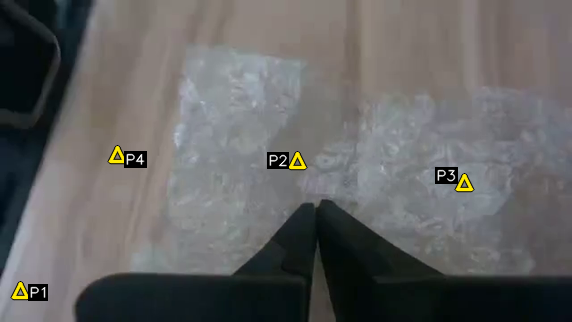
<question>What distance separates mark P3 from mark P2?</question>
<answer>About 6.5 centimeters.</answer>
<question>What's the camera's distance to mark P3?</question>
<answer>About 11.1 centimeters.</answer>
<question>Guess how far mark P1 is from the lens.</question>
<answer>About 12.0 centimeters.</answer>
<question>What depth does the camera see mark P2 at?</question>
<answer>About 12.1 centimeters.</answer>
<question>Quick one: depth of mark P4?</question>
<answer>About 13.3 centimeters.</answer>
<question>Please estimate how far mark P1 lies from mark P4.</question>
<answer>About 6.7 centimeters.</answer>
